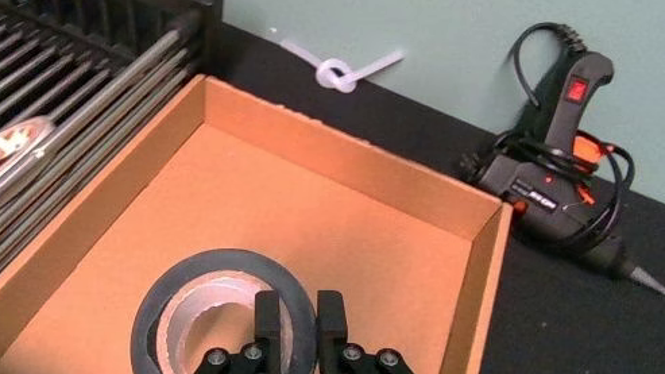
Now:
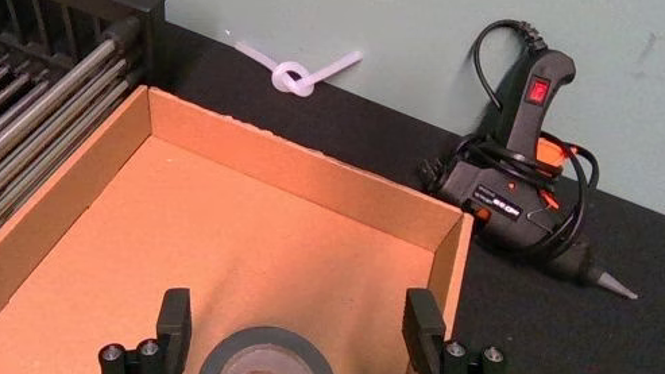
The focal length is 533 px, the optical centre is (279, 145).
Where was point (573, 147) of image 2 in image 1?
[610, 146]
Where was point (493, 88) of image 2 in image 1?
[531, 87]
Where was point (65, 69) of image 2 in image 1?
[126, 58]
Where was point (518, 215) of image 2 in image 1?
[554, 208]
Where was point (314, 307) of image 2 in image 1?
[357, 286]
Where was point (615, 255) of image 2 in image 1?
[648, 251]
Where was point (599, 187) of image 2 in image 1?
[633, 186]
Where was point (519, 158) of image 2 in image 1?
[557, 153]
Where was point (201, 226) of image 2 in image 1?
[251, 207]
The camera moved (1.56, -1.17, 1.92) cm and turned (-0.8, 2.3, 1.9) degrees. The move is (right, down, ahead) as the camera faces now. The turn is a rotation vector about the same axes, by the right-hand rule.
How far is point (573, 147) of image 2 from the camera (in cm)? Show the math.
Same point in image 1: (610, 146)
Lens distortion: small
Without the rotation = (610, 146) rotated by (0.8, -2.3, -1.9) degrees = (581, 128)
Shift in y = 128 - 147 = -19 px
Pixels from centre = 128 - 145 = -17 px
Depth = (focal length × move down - pixels from centre × move ahead) / shift = (533 × (-1.17) - (-17) × 1.92) / (-19) = (-623.61 - (-32.64)) / (-19) = -590.97 / (-19) = 31.1 cm
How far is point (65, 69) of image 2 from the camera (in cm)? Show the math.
Same point in image 1: (126, 58)
Lens distortion: small
Without the rotation = (126, 58) rotated by (0.8, -2.3, -1.9) degrees = (99, 55)
Shift in x = 99 - 65 = 34 px
Pixels from centre = 99 - 279 = -180 px
Depth = (focal length × move right - pixels from centre × move ahead) / shift = (533 × 1.56 - (-180) × 1.92) / 34 = (831.48 - (-345.6)) / 34 = 1177.08 / 34 = 34.6 cm
